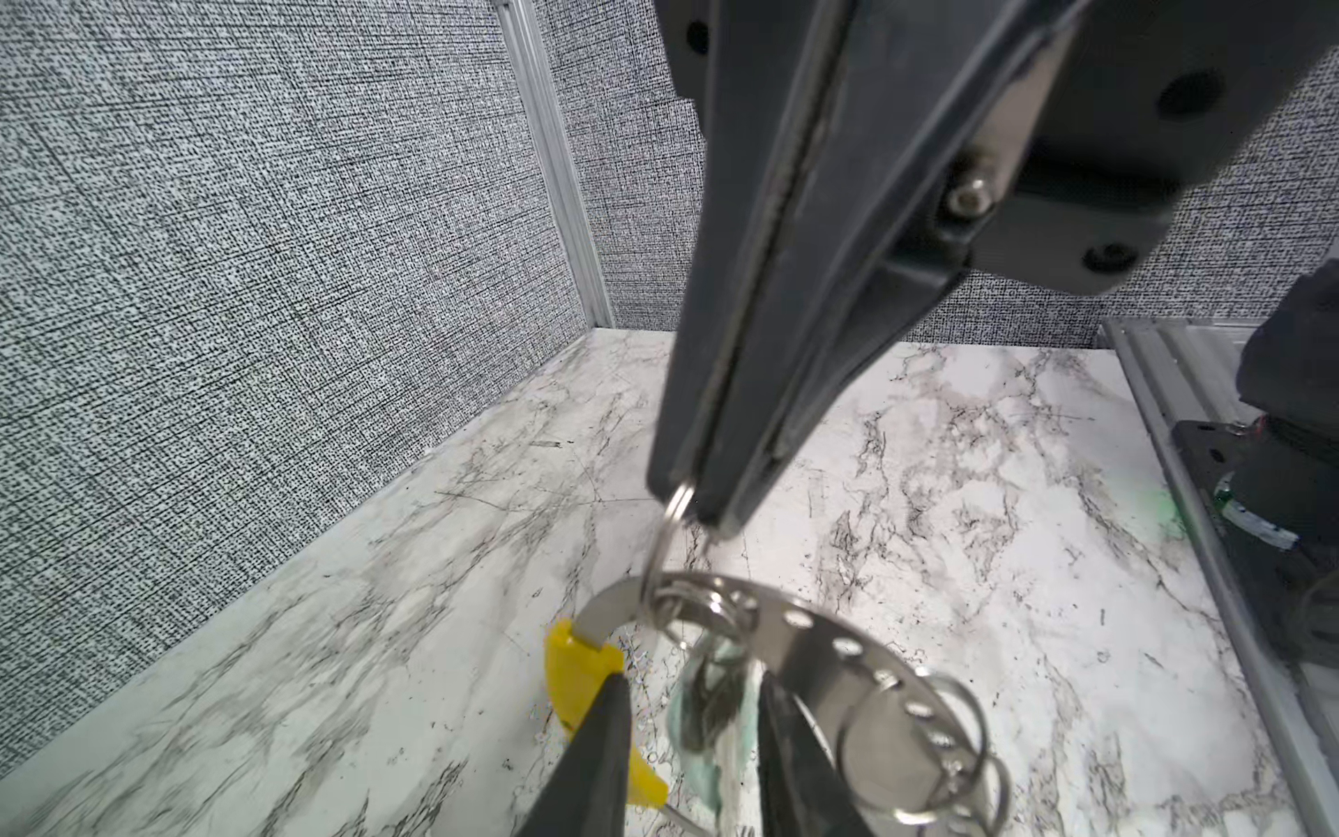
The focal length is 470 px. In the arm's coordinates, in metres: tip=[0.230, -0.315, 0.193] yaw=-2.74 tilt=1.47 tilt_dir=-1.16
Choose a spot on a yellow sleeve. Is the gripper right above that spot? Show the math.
Yellow sleeve: at (579, 674)
Going straight down, the gripper lands at: (685, 701)
Gap right in the picture ≈ -0.022 m
Gap up in the picture ≈ 0.006 m
Picture right, in the arm's axes = (cos(yaw), sin(yaw)) = (cos(-2.74), sin(-2.74)) = (-0.920, -0.391)
Picture up, in the arm's axes = (-sin(yaw), cos(yaw)) = (0.391, -0.920)
Move = gap right × picture right + gap up × picture up = -0.022 × (-0.920, -0.391) + 0.006 × (0.391, -0.920) = (0.023, 0.003) m
Goal = tip + move = (0.230, -0.315) + (0.023, 0.003) = (0.253, -0.312) m
Distance to move = √(0.023² + 0.003²) = 0.023 m
Lined up (within 0.02 m)? 0.023 ≥ 0.02, so no
